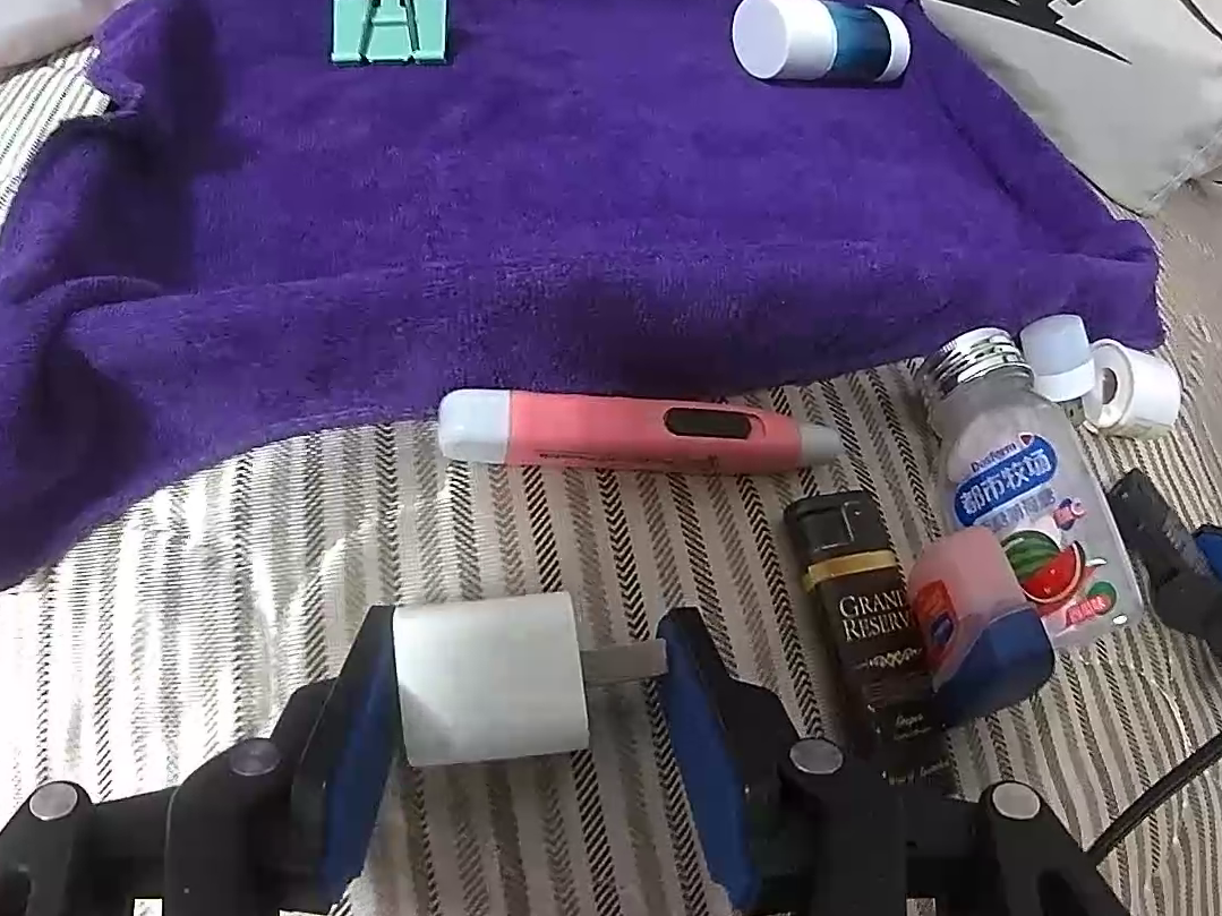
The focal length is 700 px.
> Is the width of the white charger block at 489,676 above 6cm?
No
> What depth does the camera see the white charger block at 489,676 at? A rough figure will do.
10cm
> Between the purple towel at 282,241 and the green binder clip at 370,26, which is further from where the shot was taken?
The green binder clip
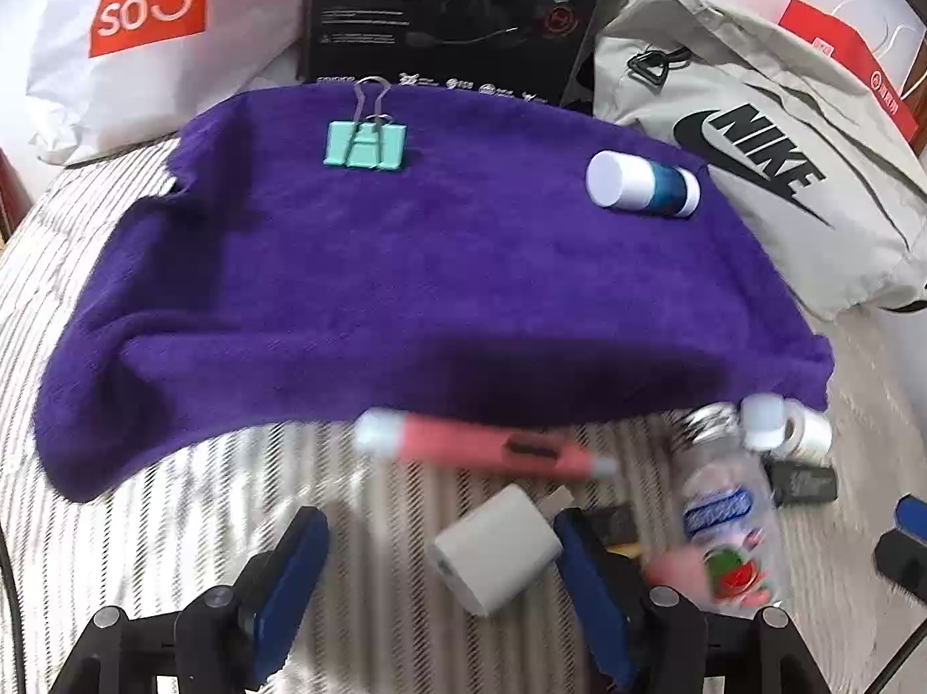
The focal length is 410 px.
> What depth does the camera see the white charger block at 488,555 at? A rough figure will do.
10cm
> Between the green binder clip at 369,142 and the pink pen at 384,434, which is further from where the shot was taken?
The green binder clip
